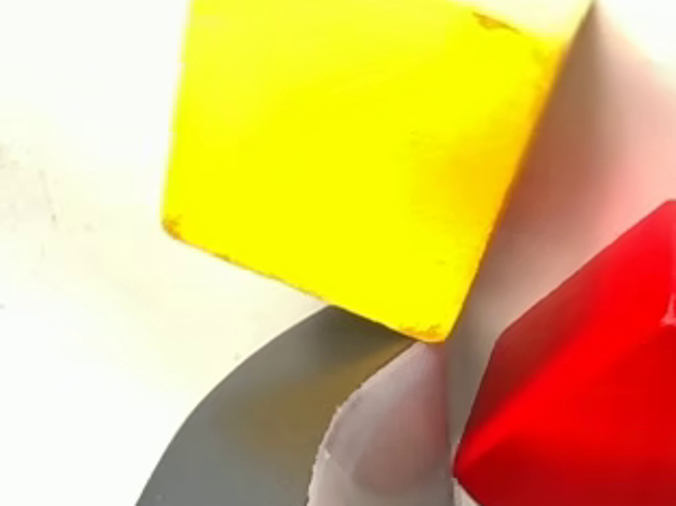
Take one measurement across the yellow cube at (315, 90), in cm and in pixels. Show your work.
True size ≈ 4.0 cm
Opposite edges: (186, 37), (515, 174)
Size in the image = √((515 - 186)² + (174 - 37)²) = 356 px
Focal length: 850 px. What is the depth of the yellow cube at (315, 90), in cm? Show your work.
Distance = focal length · true size / size in the image = 850 · 4.0 / 356 = 9.6 cm
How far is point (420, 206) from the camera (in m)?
0.098
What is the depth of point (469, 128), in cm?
9.2
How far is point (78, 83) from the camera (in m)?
0.144
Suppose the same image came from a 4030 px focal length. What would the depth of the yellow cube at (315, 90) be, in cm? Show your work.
Distance = focal length · true size / size in the image = 4030 · 4.0 / 356 = 45.3 cm
